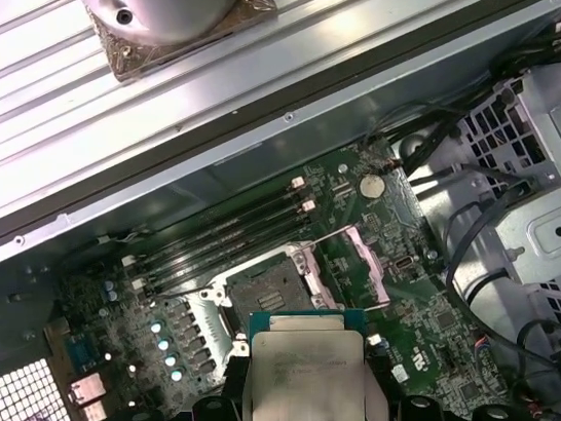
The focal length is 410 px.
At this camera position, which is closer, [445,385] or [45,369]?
[45,369]

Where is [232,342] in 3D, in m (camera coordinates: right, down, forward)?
(-0.038, 0.105, 0.323)

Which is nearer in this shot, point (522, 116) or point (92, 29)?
point (522, 116)

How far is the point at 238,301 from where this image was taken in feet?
1.068

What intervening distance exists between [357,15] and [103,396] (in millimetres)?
385

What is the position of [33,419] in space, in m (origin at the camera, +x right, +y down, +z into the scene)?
(-0.159, 0.134, 0.258)

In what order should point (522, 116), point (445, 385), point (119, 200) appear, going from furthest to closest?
point (445, 385), point (522, 116), point (119, 200)

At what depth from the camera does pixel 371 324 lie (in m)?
0.323

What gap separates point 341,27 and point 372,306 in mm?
249

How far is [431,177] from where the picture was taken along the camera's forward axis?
34.8 centimetres

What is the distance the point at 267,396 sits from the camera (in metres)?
0.153

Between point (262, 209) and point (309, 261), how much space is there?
0.057 metres

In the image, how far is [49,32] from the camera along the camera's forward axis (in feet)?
1.260

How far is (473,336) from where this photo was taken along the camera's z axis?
322mm

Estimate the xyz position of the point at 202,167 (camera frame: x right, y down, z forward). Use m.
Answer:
(-0.036, -0.020, 0.190)

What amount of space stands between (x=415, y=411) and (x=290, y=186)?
23.7 centimetres

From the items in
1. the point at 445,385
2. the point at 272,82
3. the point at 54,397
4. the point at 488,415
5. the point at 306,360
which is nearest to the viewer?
the point at 488,415

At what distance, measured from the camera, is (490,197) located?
0.342 m

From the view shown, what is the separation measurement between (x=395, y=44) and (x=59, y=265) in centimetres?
26.2

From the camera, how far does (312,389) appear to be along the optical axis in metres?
0.153

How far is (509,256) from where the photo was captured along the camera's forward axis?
24.8cm

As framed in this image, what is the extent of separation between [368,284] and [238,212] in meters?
0.120

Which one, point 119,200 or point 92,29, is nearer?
point 119,200
